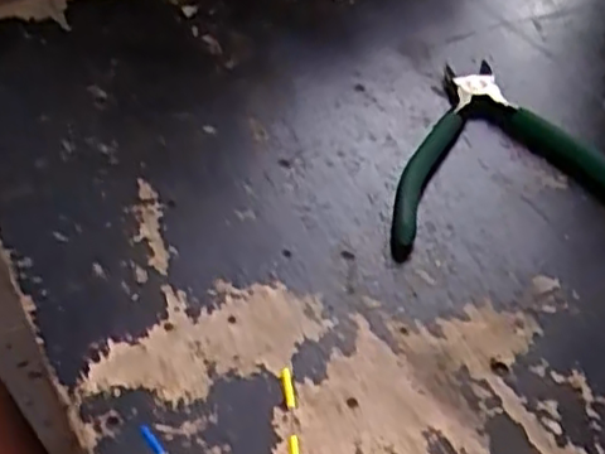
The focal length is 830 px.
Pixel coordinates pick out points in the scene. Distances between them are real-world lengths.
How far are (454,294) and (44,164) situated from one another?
0.225 m

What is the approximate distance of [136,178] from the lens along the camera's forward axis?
1.409 ft

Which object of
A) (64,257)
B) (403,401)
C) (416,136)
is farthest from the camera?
(416,136)

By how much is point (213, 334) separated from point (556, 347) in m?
0.149

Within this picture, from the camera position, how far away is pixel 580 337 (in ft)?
1.190

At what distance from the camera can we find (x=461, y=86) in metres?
0.471

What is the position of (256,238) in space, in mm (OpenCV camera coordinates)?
(-22, 6, 402)

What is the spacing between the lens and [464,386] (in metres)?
0.348

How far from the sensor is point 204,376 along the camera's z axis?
0.348 m

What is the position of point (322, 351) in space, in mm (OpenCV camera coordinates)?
(8, 54, 359)

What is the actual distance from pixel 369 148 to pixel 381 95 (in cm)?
4.6

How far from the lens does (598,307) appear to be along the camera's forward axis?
375mm

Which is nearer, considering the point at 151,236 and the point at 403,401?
the point at 403,401

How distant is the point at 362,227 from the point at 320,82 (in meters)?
0.118

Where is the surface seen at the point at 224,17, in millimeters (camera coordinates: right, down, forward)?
(-48, -130, 518)

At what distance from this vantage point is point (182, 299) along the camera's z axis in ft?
1.240

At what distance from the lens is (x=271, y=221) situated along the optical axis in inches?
16.17

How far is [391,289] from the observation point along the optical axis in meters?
0.386

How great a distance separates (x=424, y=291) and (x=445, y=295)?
1.0 centimetres

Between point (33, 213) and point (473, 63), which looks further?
point (473, 63)

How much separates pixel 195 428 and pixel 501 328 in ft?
0.459

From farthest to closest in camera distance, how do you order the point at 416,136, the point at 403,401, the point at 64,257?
the point at 416,136, the point at 64,257, the point at 403,401

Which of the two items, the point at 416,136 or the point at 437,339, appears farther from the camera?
the point at 416,136
